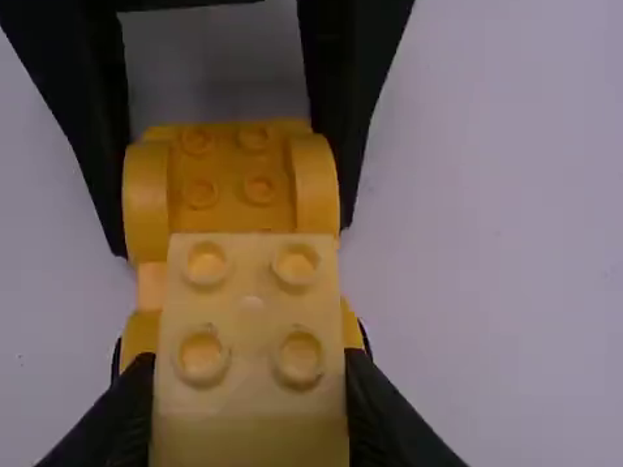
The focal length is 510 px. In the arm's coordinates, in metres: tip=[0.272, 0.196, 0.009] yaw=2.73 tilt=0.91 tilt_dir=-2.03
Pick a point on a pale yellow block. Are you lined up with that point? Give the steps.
Pale yellow block: at (250, 305)
Where the gripper would land, going straight down: (255, 380)
Error right in the image ≈ -0.001 m
Error up in the image ≈ 0.013 m
Image right, in the arm's axes = (cos(yaw), sin(yaw)) = (cos(2.73), sin(2.73)) = (-0.916, 0.400)
Image up, in the arm's axes = (-sin(yaw), cos(yaw)) = (-0.400, -0.916)
Move = error right * image right + error up * image up = -0.001 * (-0.916, 0.400) + 0.013 * (-0.400, -0.916) = (-0.004, -0.012) m
Goal = tip + move = (0.272, 0.196) + (-0.004, -0.012) = (0.268, 0.184) m
Length of the move = sqrt((-0.004)^2 + (-0.012)^2) = 0.013 m
Lined up (within 0.02 m)? 0.013 < 0.02, so yes
